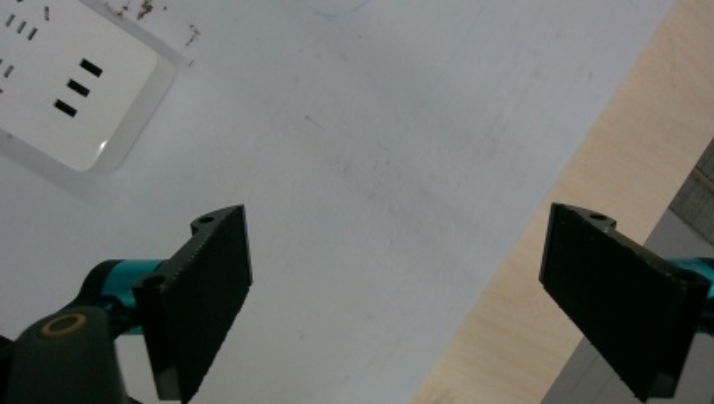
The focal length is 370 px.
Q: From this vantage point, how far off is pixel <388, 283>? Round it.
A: 11 inches
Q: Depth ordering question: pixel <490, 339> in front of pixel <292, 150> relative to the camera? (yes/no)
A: no
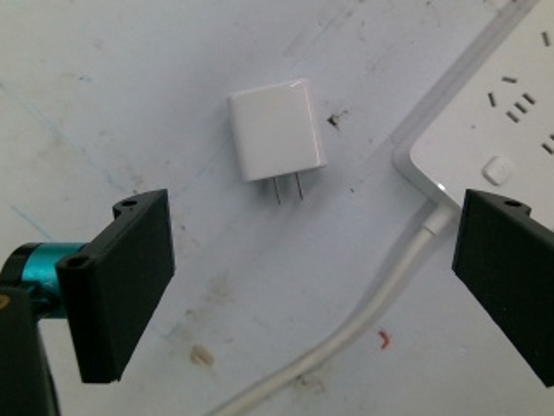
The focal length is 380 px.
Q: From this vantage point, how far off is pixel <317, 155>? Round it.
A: 8 inches
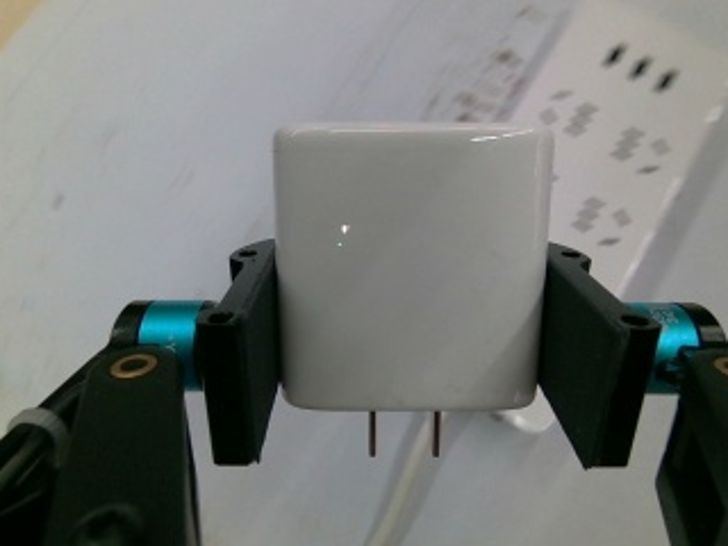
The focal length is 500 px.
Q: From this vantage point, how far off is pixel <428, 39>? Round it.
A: 11 inches
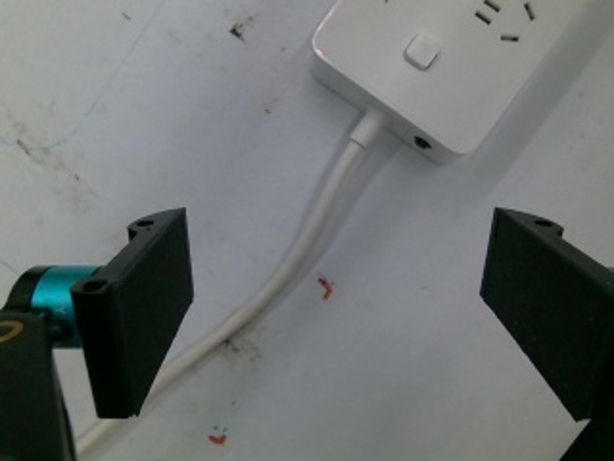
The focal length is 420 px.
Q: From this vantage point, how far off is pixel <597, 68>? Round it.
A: 8 inches
